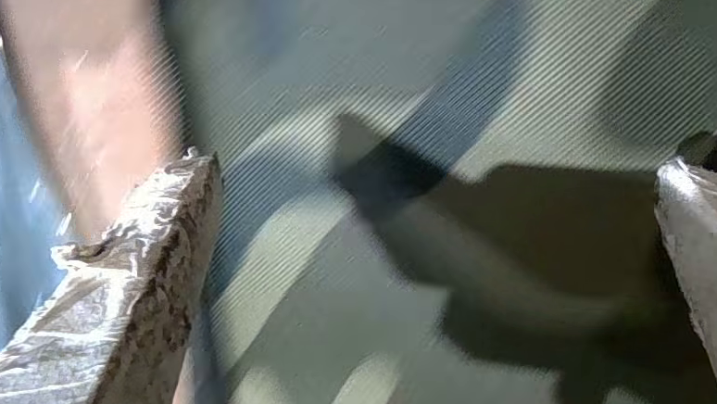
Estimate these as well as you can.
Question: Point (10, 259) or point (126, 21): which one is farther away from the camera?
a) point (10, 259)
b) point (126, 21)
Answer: a

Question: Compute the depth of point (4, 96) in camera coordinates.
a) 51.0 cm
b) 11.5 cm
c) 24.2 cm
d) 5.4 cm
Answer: a

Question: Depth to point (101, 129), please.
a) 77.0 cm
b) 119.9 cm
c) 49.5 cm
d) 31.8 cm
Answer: c

